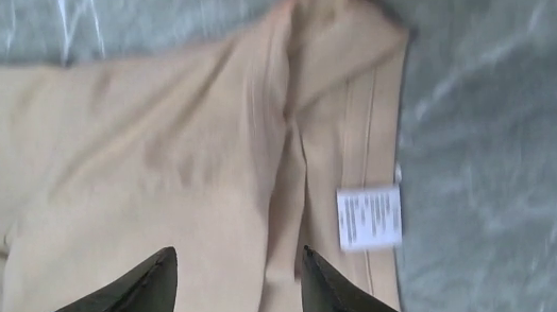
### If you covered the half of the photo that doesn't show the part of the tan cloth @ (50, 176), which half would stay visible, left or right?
left

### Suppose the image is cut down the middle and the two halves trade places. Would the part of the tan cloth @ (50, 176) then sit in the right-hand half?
yes

